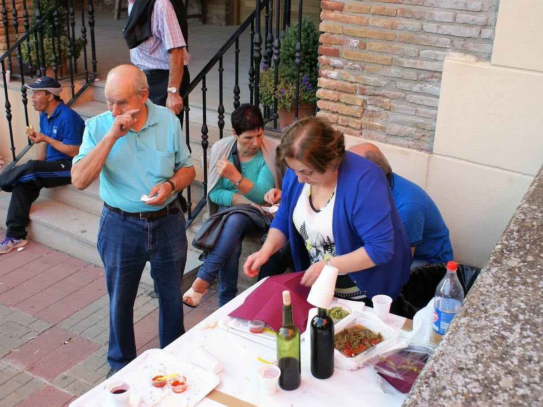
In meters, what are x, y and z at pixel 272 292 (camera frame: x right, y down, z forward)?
(0.00, 0.41, 2.68)

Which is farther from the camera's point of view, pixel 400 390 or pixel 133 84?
pixel 133 84

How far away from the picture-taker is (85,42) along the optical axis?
6.67 metres

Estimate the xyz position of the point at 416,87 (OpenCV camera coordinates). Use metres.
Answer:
(1.00, -0.80, 4.06)

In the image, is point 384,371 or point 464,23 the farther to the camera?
point 464,23

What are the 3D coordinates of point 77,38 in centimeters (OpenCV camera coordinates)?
(-256, -217, 775)

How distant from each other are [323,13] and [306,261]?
2.08 meters

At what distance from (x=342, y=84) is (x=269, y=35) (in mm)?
1177

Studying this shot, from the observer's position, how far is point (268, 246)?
116 inches

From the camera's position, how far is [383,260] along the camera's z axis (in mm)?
2681

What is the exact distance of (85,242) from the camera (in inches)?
208

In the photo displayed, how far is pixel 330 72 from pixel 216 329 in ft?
8.28

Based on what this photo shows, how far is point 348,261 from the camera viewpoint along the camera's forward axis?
2.66 m

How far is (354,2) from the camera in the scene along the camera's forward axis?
13.7 ft

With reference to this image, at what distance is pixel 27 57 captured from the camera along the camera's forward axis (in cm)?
678

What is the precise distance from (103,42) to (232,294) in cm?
653

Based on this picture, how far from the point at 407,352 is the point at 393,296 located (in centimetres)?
73

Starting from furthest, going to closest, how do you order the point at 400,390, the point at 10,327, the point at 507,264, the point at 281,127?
the point at 281,127, the point at 10,327, the point at 400,390, the point at 507,264

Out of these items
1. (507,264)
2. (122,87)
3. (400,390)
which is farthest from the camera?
(122,87)

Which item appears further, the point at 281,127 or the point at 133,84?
the point at 281,127

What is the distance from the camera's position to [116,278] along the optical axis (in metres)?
3.49

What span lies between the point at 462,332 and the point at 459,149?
2.64 metres

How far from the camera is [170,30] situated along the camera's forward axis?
453cm
